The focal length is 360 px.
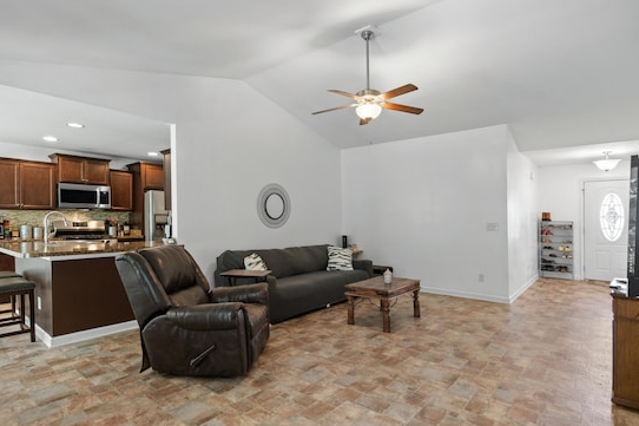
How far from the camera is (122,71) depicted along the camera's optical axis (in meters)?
4.14

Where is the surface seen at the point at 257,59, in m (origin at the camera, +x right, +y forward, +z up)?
(-0.72, 4.30, 1.80)

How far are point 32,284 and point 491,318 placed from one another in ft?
17.1

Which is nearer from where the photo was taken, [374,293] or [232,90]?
[374,293]

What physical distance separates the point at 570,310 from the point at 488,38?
3722 mm

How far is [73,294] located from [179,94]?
259 cm

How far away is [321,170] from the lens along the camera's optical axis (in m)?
6.74

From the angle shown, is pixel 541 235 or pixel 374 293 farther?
pixel 541 235

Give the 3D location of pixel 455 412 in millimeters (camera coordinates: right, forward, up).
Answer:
(896, 2352, -1310)

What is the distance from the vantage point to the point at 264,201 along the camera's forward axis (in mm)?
5661

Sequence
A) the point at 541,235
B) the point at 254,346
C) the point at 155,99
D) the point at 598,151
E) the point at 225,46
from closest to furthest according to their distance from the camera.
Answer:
1. the point at 254,346
2. the point at 225,46
3. the point at 155,99
4. the point at 598,151
5. the point at 541,235

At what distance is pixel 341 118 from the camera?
5978 millimetres

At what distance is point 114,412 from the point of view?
2.42m

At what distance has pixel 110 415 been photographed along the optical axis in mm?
2380

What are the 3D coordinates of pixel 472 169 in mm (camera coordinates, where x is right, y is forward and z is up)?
(2369, 5578, 675)

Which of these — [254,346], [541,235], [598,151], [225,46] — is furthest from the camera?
[541,235]

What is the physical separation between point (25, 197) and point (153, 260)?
4.60 meters

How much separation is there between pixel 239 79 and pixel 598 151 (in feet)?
19.9

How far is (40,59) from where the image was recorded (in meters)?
3.56

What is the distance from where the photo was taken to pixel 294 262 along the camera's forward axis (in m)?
5.60

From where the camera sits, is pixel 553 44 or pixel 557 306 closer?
pixel 553 44

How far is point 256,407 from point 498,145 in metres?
4.78

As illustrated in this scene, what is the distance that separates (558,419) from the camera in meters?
2.24
